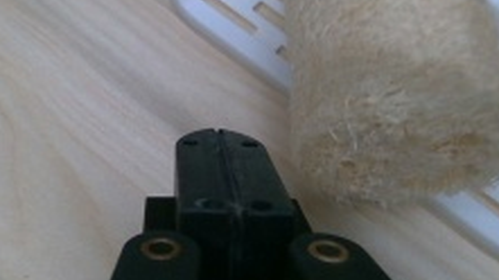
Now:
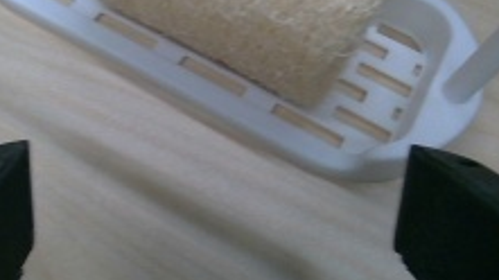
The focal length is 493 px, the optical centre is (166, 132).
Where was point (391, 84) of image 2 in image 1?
out of view
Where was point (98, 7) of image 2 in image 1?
[279, 40]
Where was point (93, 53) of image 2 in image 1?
[270, 86]
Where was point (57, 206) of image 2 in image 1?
hidden
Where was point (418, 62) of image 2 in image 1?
out of view
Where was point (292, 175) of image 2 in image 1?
[465, 250]
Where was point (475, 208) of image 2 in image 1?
on the gripper
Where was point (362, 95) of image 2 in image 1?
out of view
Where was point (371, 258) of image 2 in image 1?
out of view
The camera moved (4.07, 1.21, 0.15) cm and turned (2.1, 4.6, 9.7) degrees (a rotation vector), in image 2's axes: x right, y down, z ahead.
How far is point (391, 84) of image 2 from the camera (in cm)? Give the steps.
Same point in image 1: out of view, so can't triangulate
Depth by eye ≈ 14.9 cm
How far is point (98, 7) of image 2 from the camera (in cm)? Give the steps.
Same point in image 1: (279, 40)
Lens distortion: small
With the camera's turn undone = (279, 40) rotated by (-2.1, -4.6, -9.7) degrees = (222, 46)
Disparity in x = 222 − 98 = 124 px
Pixels from centre = 222 − 166 = 56 px
Depth = (focal length × move right − pixels from centre × move ahead) ÷ disparity = (493 × 4.07 − 56 × 0.15) ÷ 124 = (2006.51 − 8.4) ÷ 124 = 1998.11 ÷ 124 = 16.1 cm
